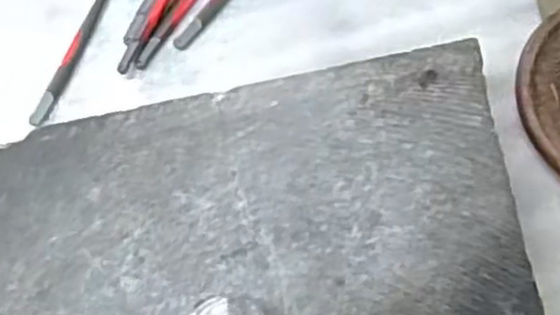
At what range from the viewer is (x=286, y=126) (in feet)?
1.139

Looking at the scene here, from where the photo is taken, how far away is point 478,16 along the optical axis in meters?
0.420

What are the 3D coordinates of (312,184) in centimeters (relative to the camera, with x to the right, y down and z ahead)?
(1.5, 1.2, 34.2)

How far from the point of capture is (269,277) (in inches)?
13.10

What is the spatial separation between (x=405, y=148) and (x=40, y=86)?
20.0cm

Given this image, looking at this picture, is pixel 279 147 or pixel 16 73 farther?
pixel 16 73

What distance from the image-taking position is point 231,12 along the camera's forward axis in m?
0.418

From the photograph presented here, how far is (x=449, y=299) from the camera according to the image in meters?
0.335

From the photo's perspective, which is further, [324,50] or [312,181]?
[324,50]

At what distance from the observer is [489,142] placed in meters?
0.351

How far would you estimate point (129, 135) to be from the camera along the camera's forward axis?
0.342m

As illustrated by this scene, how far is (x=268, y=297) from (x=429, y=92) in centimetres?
12.2

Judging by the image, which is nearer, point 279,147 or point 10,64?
point 279,147

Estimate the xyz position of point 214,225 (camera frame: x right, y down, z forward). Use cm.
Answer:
(-3.0, 3.1, 33.6)

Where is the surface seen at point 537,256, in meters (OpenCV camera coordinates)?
(0.136, 0.052, 0.399)

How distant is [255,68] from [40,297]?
16.9 centimetres

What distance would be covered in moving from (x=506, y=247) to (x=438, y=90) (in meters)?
0.078

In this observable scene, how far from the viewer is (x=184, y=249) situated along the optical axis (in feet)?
1.093

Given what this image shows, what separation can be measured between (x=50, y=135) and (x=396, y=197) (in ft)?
0.529

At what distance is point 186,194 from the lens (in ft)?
1.111

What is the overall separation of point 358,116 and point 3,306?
0.593 feet
